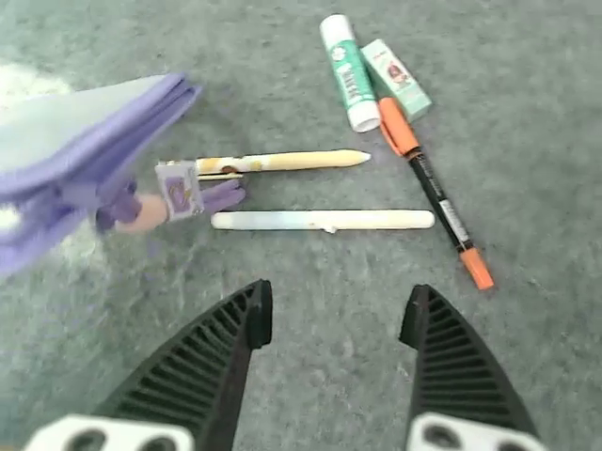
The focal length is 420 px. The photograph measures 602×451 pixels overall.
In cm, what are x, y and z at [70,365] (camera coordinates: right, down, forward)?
(-15.1, 8.7, 26.7)

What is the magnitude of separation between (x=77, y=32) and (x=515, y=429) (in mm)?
374

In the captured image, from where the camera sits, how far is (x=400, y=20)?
0.31 metres

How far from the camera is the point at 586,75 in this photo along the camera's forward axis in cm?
28.9

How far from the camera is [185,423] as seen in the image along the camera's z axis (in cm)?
7.7

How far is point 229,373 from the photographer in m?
0.09

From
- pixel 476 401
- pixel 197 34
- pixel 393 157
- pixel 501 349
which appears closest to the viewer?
pixel 476 401

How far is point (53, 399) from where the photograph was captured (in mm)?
263

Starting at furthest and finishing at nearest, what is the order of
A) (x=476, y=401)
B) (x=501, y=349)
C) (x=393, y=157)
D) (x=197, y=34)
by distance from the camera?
(x=197, y=34) → (x=393, y=157) → (x=501, y=349) → (x=476, y=401)

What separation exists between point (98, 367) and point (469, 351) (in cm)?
24.5

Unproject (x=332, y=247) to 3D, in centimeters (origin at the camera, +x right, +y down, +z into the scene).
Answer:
(1.4, 1.4, 27.3)

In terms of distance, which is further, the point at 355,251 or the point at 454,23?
the point at 454,23

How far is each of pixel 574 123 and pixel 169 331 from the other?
0.30 meters

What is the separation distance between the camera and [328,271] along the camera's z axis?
0.27 metres

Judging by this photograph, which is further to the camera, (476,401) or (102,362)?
(102,362)

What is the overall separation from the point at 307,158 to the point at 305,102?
0.05 meters

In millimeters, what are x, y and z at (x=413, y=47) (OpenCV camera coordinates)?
(73, -127, 302)

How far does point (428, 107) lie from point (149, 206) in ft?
0.61

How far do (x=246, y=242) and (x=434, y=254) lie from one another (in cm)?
12.0

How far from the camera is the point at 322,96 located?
29.8 centimetres

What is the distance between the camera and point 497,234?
268 millimetres

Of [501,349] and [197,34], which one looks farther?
[197,34]

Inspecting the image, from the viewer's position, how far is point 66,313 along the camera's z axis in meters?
0.27
